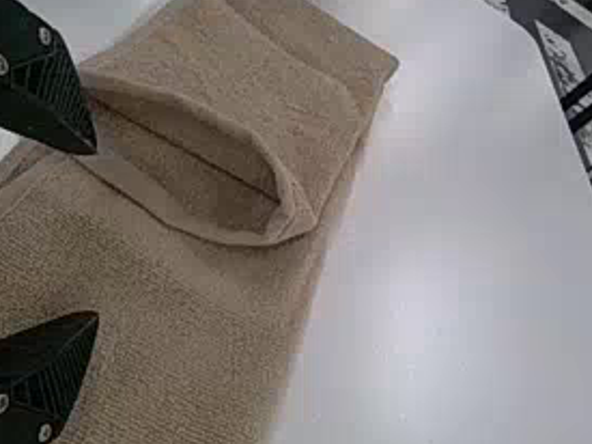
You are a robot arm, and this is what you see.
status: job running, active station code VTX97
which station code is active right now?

VTX97

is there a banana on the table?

no, there isn't

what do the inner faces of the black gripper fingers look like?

they have a row of thin ridges on them.

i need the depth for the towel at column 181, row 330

212mm.

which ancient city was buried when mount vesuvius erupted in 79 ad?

pompeii

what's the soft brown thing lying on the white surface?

a towel

